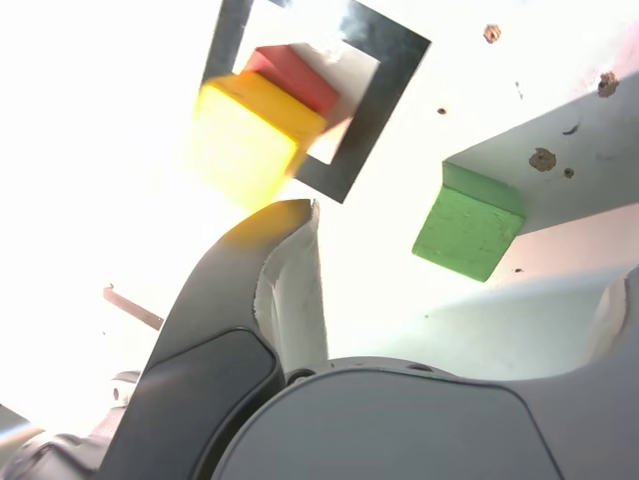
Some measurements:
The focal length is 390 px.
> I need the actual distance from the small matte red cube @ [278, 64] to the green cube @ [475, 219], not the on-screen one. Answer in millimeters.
Approx. 113 mm
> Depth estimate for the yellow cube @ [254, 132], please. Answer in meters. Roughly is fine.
Approx. 0.14 m
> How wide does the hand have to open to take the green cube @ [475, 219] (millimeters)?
Approx. 40 mm
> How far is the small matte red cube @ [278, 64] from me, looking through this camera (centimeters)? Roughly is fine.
Approx. 17 cm
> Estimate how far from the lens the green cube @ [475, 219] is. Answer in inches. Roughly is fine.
Approx. 7 in
